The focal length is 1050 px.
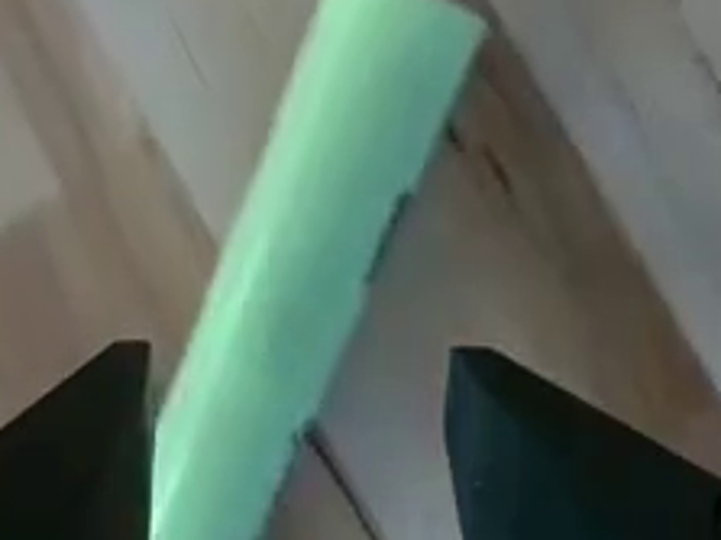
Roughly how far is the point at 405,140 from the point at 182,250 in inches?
1.35

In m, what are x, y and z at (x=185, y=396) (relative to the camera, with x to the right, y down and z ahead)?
(-0.020, 0.014, 0.120)

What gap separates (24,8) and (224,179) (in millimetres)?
35

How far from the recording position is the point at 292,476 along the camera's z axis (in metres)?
0.13

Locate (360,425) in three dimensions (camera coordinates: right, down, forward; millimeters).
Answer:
(0, 19, 132)

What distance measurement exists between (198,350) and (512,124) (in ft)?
0.15

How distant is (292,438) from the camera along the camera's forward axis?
0.12 m

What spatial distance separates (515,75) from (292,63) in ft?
0.09

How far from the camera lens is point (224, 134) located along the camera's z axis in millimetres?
130

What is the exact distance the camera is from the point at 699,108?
4.92 inches

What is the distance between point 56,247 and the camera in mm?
134

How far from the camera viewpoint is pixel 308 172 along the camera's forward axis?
114 millimetres

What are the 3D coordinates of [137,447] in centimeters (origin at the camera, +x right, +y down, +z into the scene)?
(-1.9, 1.5, 8.8)

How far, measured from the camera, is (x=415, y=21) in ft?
0.36

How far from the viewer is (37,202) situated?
13.4 cm

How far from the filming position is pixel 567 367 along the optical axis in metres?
0.13

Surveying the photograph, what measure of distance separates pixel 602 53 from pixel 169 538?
0.07 metres
